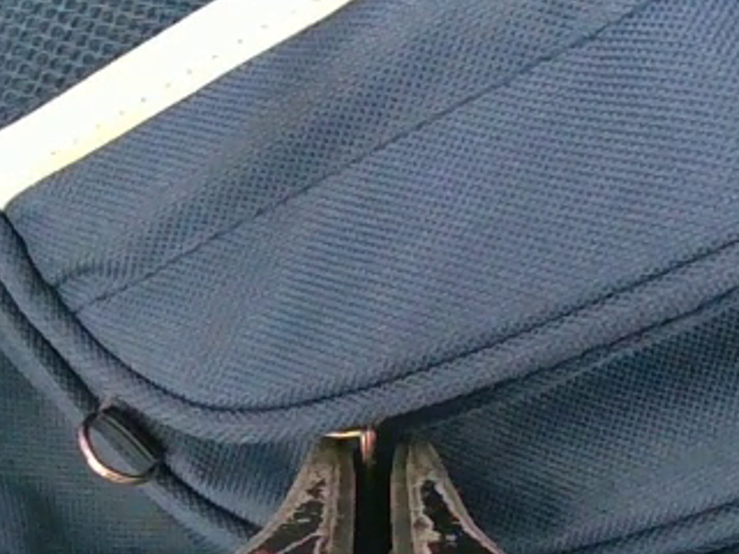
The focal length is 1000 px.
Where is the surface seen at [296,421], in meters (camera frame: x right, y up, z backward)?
(-0.009, -0.018, -0.124)

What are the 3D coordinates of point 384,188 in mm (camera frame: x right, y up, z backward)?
(2, 10, -120)

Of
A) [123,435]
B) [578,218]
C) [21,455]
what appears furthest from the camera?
[21,455]

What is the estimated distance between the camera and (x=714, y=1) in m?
0.112

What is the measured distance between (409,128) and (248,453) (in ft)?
0.165

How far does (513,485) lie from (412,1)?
6.3 centimetres

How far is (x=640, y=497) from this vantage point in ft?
0.418

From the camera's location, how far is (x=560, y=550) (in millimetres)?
131

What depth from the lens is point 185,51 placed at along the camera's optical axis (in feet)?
0.403

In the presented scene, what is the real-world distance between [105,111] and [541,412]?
67 mm

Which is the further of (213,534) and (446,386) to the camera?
(213,534)

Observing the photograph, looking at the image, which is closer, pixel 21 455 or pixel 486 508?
pixel 486 508

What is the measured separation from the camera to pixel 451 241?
0.118m

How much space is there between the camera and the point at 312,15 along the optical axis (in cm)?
11.9

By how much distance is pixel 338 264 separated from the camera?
12.1 centimetres

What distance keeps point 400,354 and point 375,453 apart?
21mm

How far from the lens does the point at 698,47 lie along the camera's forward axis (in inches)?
4.40
